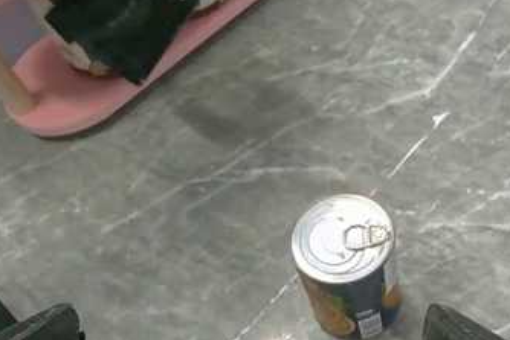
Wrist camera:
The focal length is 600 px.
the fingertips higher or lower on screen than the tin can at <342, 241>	lower
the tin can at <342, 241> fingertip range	274 mm
